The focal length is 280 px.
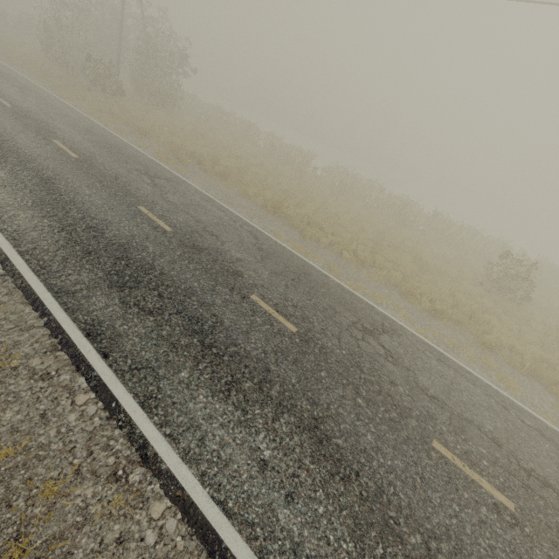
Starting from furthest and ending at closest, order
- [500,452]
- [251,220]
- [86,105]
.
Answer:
[86,105] > [251,220] > [500,452]

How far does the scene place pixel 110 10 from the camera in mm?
26969

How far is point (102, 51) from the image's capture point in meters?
27.0

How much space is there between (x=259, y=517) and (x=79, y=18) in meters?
32.3

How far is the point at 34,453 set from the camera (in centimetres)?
362

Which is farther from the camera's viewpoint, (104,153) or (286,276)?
(104,153)

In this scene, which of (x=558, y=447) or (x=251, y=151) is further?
(x=251, y=151)

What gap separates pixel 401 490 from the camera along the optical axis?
14.8ft

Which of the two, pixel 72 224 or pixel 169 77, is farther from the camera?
pixel 169 77

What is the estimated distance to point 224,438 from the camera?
434 cm

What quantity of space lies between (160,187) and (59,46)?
24228 mm

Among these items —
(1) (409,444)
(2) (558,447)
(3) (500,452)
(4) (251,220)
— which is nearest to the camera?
(1) (409,444)

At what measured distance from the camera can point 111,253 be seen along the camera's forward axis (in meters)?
6.88

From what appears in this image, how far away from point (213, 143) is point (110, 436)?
812 inches

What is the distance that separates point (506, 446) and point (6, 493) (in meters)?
8.57

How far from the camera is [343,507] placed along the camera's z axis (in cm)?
408

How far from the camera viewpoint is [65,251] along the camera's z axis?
21.1ft

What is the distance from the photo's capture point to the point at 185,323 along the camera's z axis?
586cm

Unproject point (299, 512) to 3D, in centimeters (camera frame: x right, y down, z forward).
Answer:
(27, 322, 387)

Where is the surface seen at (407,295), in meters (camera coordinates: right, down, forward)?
(5.08, 0.64, 11.09)

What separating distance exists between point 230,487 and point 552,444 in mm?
7746

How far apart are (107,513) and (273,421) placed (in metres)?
2.45
